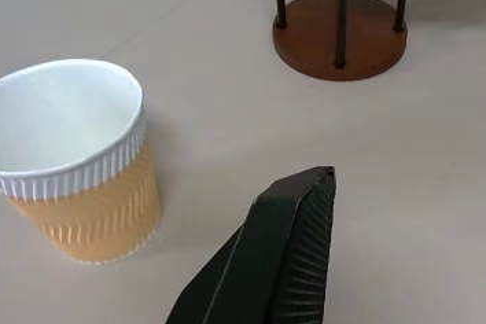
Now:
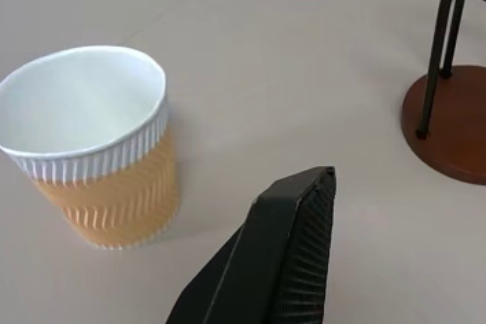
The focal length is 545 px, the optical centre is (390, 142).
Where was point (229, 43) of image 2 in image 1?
[221, 51]
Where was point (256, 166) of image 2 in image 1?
[241, 180]
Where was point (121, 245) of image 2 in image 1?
[100, 260]
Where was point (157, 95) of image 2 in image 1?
[134, 108]
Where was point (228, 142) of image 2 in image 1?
[214, 154]
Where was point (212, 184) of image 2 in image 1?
[195, 198]
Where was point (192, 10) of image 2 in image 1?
[185, 17]
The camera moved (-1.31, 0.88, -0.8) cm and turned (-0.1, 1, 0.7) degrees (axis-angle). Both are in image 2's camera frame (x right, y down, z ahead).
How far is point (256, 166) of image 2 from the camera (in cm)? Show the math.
In image 1: (241, 180)
Lens distortion: small
Without the rotation = (241, 180) rotated by (0.1, -1, -0.7) degrees = (231, 181)
Disparity in x = 231 - 256 = -25 px
Pixels from centre = 231 - 390 = -159 px
Depth = (focal length × move right - pixels from centre × move ahead) / disparity = (545 × (-1.31) - (-159) × (-0.8)) / (-25) = (-713.95 - 127.2) / (-25) = -841.15 / (-25) = 33.6 cm
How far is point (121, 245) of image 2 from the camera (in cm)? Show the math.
In image 1: (100, 260)
Lens distortion: small
Without the rotation = (100, 260) rotated by (0.1, -1, -0.7) degrees = (89, 264)
Disparity in x = 89 - 121 = -32 px
Pixels from centre = 89 - 390 = -301 px
Depth = (focal length × move right - pixels from centre × move ahead) / disparity = (545 × (-1.31) - (-301) × (-0.8)) / (-32) = (-713.95 - 240.8) / (-32) = -954.75 / (-32) = 29.8 cm
